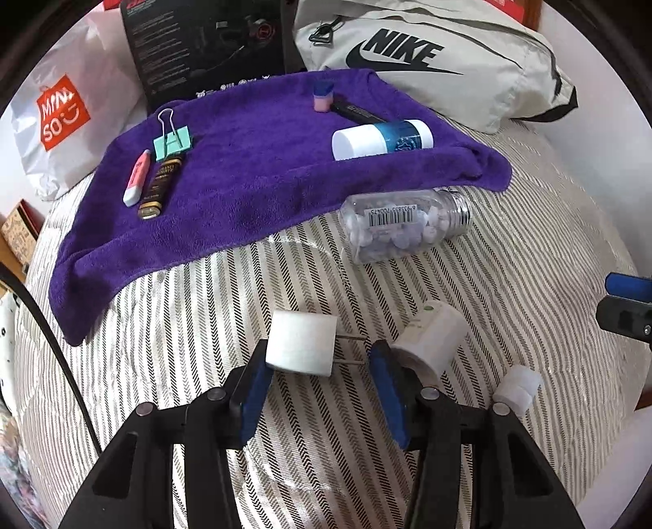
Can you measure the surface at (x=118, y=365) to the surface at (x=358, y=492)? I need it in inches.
6.4in
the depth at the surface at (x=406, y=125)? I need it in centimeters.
15.6cm
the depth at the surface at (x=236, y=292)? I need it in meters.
0.140m
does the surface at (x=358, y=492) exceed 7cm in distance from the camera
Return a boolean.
true
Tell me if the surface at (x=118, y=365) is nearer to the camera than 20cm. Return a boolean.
true
